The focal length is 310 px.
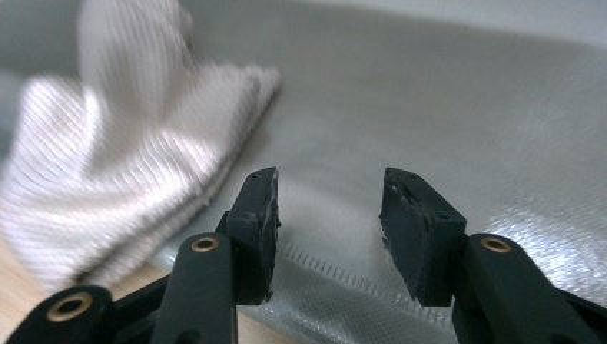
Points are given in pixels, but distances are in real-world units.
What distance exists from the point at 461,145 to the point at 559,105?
0.204ft

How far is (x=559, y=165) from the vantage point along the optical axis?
0.431 feet

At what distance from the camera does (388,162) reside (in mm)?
131

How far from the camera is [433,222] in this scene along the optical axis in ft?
0.225

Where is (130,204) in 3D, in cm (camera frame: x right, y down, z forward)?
(-6.6, 1.2, 11.9)

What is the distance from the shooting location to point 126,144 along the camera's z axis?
0.462 ft

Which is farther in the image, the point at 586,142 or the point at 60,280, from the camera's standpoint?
the point at 586,142

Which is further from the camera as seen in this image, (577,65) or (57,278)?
(577,65)

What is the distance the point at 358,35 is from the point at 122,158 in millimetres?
149

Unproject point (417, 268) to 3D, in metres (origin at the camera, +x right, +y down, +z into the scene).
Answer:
(0.027, 0.023, 0.073)

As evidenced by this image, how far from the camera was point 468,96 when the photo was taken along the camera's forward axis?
0.159 meters

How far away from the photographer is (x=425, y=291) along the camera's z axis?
71 mm

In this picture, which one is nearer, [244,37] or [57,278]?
[57,278]

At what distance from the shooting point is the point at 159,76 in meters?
0.161

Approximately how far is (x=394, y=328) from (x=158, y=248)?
85 mm

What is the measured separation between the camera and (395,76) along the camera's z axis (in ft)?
0.561

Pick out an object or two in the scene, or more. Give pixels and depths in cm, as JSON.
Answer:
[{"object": "cloth", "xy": [122, 164], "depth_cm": 13.3}]

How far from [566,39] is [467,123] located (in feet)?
0.317
